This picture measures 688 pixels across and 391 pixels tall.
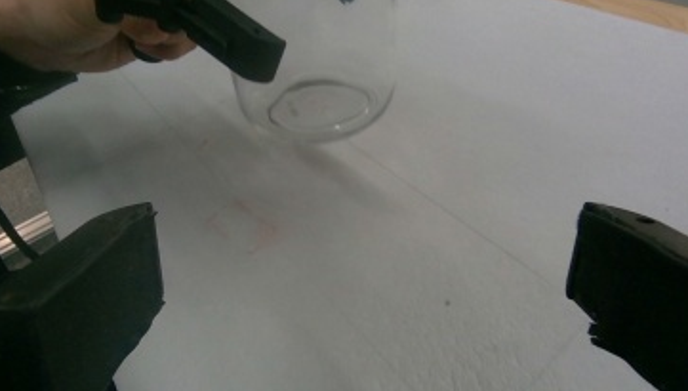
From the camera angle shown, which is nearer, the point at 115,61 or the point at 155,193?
the point at 115,61

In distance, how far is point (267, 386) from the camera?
0.656 feet

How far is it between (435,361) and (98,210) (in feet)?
0.803

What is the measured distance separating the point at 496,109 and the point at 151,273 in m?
0.304

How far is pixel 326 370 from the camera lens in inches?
8.00

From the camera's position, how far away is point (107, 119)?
0.361 meters

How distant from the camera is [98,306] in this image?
65mm

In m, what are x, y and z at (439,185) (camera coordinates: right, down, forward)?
(0.063, -0.006, 0.279)

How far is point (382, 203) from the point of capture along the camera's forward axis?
0.895 ft

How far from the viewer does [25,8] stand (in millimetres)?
215

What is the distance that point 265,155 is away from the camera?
31.3 centimetres

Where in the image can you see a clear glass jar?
(323,69)

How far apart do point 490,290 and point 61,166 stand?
1.076 feet

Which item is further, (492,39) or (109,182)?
(492,39)

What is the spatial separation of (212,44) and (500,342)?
20.5cm

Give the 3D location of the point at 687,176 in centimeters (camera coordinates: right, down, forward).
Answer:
(21.4, -1.2, 26.7)

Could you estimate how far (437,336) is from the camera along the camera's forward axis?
8.31 inches

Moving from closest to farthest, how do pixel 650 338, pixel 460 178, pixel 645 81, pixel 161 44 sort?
pixel 650 338
pixel 161 44
pixel 460 178
pixel 645 81
